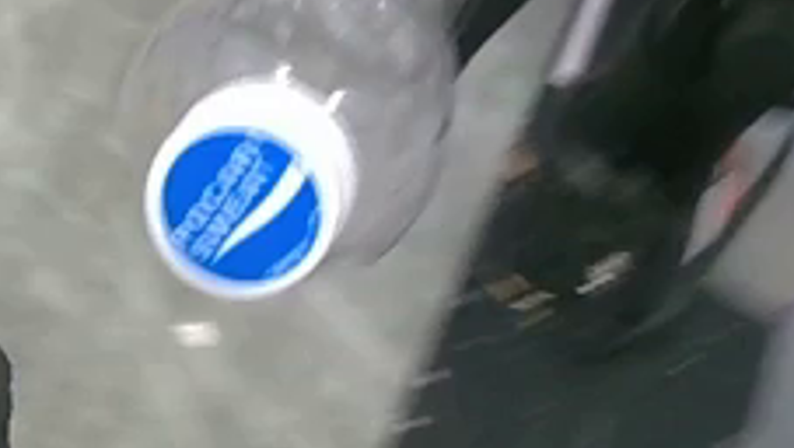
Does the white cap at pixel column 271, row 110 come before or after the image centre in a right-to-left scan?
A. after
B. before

A. after

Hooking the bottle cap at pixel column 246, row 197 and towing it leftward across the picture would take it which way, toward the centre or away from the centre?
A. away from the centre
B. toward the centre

A. away from the centre

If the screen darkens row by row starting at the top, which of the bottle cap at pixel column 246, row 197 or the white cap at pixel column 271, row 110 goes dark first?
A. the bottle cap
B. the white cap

B. the white cap

